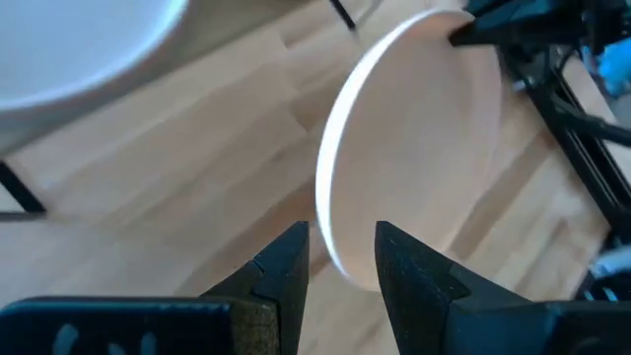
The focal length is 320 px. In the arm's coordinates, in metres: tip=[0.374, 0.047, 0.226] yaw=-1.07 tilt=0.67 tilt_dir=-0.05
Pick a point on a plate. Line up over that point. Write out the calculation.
Plate: pixel (414, 148)
Going straight down, the gripper lands at: (240, 243)
Gap right in the image ≈ 0.093 m
Gap up in the image ≈ 0.063 m
Image right, in the arm's axes = (cos(yaw), sin(yaw)) = (cos(-1.07), sin(-1.07)) = (0.480, -0.877)
Image up, in the arm's axes = (-sin(yaw), cos(yaw)) = (0.877, 0.480)
Move = gap right × image right + gap up × image up = 0.093 × (0.480, -0.877) + 0.063 × (0.877, 0.480) = (0.100, -0.051) m
New position = tip + move = (0.374, 0.047) + (0.100, -0.051) = (0.474, -0.004) m
Distance to move = √(0.100² + (-0.051)²) = 0.112 m
Already lined up (within 0.02 m)? 0.112 ≥ 0.02, so no
